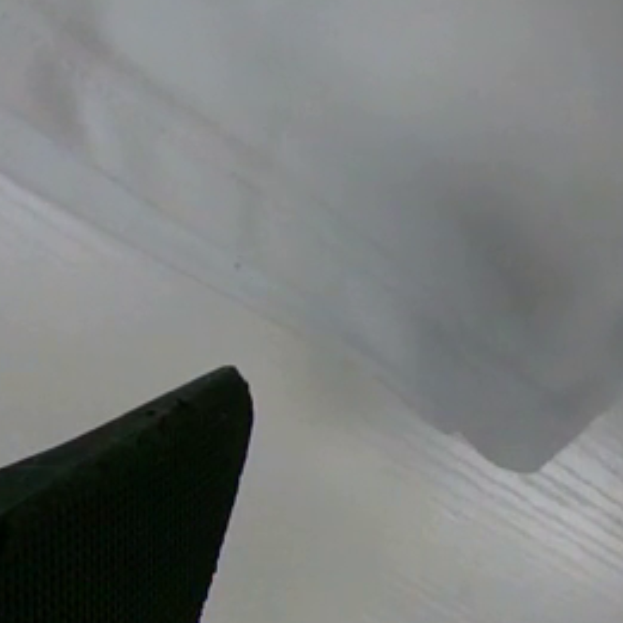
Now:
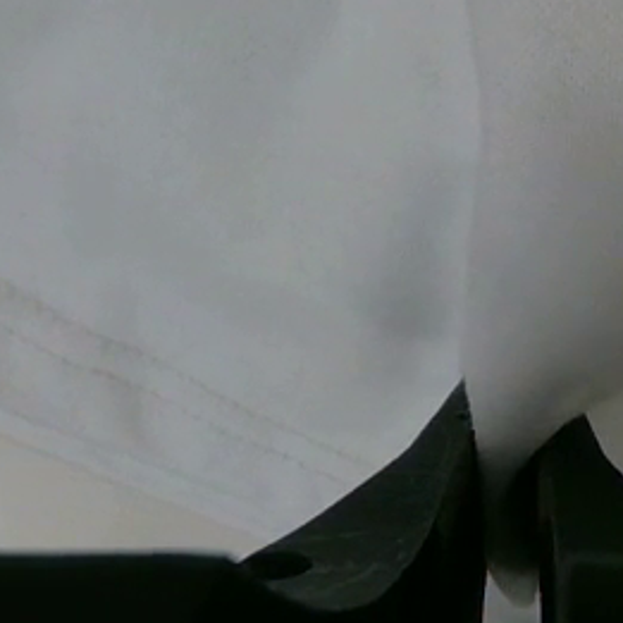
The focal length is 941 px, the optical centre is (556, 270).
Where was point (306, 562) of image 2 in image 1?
on the gripper
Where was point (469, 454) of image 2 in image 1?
on the gripper
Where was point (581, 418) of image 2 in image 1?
on the gripper
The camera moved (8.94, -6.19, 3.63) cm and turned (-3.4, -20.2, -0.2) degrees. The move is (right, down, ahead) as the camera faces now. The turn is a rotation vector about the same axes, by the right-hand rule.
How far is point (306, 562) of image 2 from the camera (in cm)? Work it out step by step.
In image 1: it moves with the camera, so can't triangulate
Depth ≈ 7.5 cm
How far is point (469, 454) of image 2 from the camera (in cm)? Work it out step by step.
In image 1: it moves with the camera, so can't triangulate
Depth ≈ 10.6 cm
